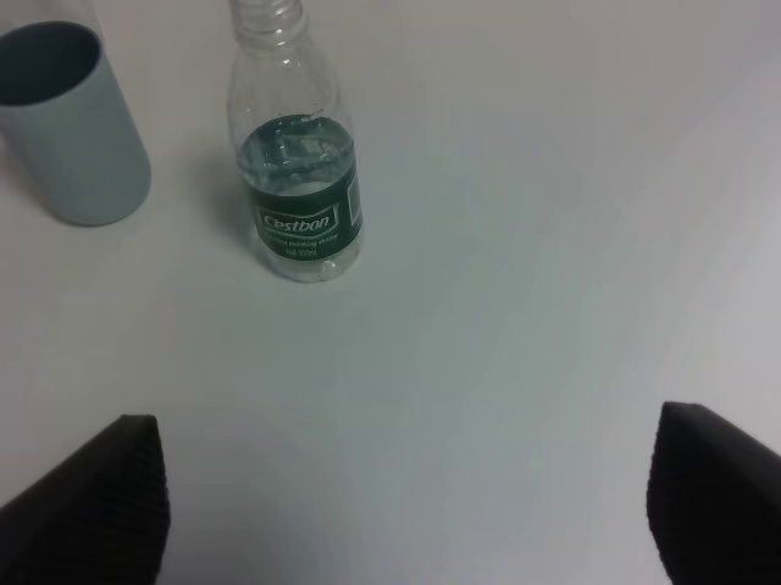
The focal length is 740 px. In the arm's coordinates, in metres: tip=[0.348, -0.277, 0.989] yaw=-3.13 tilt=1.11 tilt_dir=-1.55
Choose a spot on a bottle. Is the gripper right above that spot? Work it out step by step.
Bottle: at (298, 170)
Spot straight below the gripper: below the picture
Error right in the picture: about -0.041 m
Error up in the picture: about 0.218 m
Picture right, in the arm's axes = (cos(yaw), sin(yaw)) = (cos(-3.13), sin(-3.13)) = (-1.000, -0.012)
Picture up, in the arm's axes = (-sin(yaw), cos(yaw)) = (0.012, -1.000)
Move = error right * picture right + error up * picture up = -0.041 * (-1.000, -0.012) + 0.218 * (0.012, -1.000) = (0.044, -0.218) m
Target = tip + move = (0.348, -0.277) + (0.044, -0.218) = (0.392, -0.495) m
Length of the move = sqrt(0.044^2 + (-0.218)^2) = 0.222 m
Lined up (within 0.02 m)? 0.222 >= 0.02, so no
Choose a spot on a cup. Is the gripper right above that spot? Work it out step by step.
Cup: at (68, 121)
Spot straight below the gripper: below the picture
Error right in the picture: about -0.162 m
Error up in the picture: about 0.266 m
Picture right, in the arm's axes = (cos(yaw), sin(yaw)) = (cos(-3.13), sin(-3.13)) = (-1.000, -0.012)
Picture up, in the arm's axes = (-sin(yaw), cos(yaw)) = (0.012, -1.000)
Move = error right * picture right + error up * picture up = -0.162 * (-1.000, -0.012) + 0.266 * (0.012, -1.000) = (0.165, -0.264) m
Target = tip + move = (0.348, -0.277) + (0.165, -0.264) = (0.513, -0.541) m
Length of the move = sqrt(0.165^2 + (-0.264)^2) = 0.311 m
Lined up (within 0.02 m)? 0.311 >= 0.02, so no
